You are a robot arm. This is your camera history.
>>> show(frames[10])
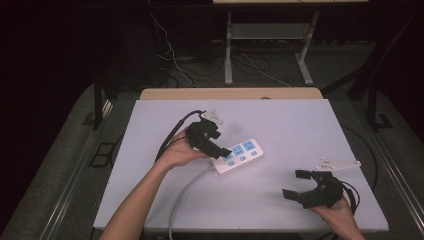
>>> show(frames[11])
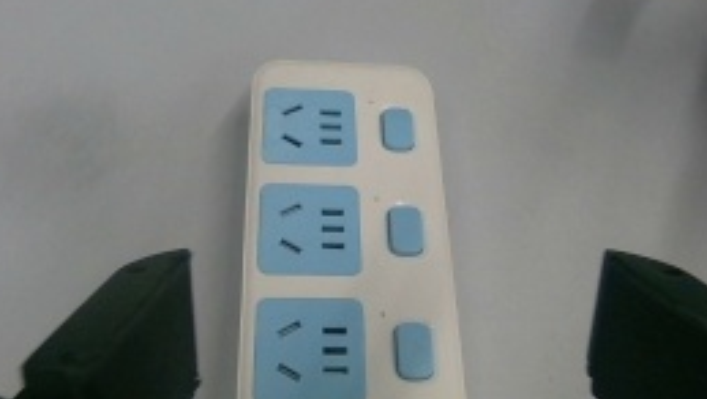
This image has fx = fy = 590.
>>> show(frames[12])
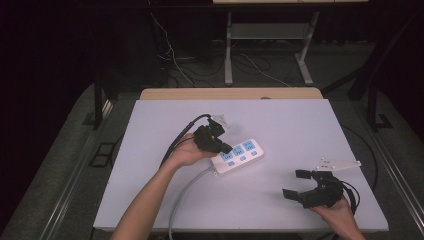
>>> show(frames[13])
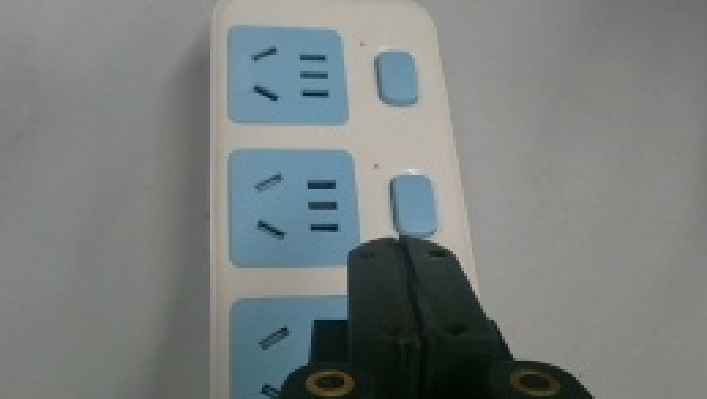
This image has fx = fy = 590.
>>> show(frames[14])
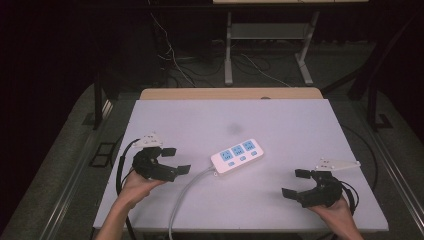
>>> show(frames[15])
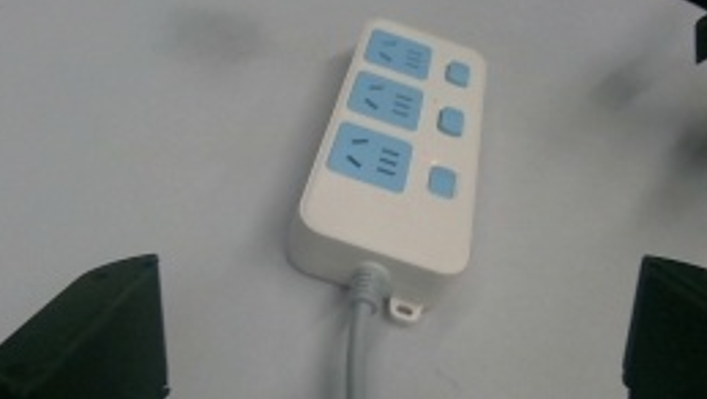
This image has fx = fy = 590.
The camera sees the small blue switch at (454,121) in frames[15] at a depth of 28.5 cm.
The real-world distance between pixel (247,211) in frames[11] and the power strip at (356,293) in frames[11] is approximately 4.6 cm.
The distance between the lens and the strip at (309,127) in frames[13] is 16.7 cm.
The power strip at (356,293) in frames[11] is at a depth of 18.9 cm.
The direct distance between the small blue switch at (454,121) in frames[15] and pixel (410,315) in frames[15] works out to 9.9 cm.
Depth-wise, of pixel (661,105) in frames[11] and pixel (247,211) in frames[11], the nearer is pixel (247,211) in frames[11].
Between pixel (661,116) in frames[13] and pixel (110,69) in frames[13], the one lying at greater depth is pixel (661,116) in frames[13].
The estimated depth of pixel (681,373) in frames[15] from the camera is 8.3 cm.
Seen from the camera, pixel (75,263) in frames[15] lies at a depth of 22.0 cm.
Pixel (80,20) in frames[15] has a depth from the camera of 31.8 cm.
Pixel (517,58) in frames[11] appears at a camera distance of 28.6 cm.
